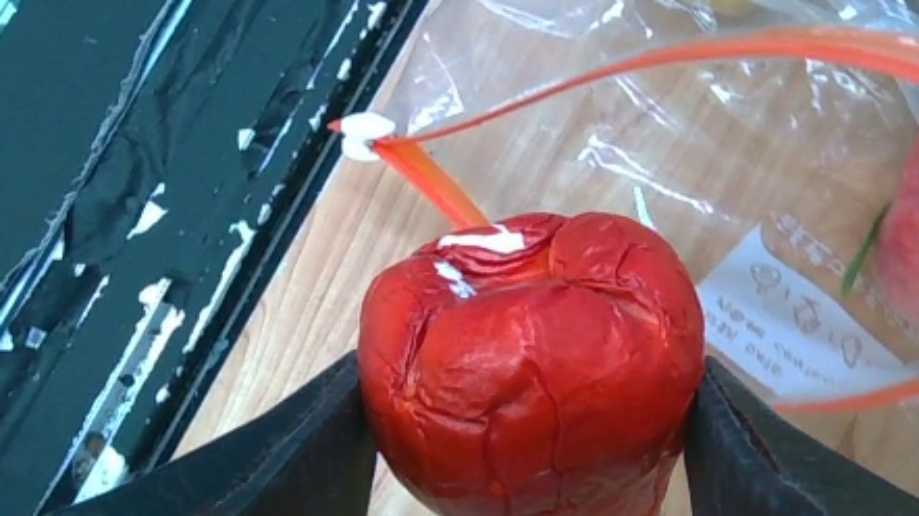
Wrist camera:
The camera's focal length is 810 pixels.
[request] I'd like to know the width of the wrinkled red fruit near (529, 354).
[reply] 5.3 cm, roughly.
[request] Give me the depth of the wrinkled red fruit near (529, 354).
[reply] Its depth is about 11.1 cm.
